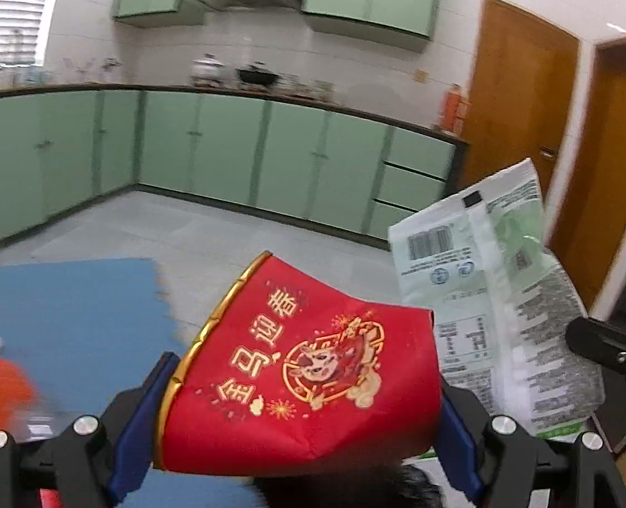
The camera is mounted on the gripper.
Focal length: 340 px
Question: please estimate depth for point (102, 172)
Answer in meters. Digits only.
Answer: 1.87

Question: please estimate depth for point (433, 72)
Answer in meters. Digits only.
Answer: 2.14

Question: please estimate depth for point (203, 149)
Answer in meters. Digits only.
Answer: 2.09

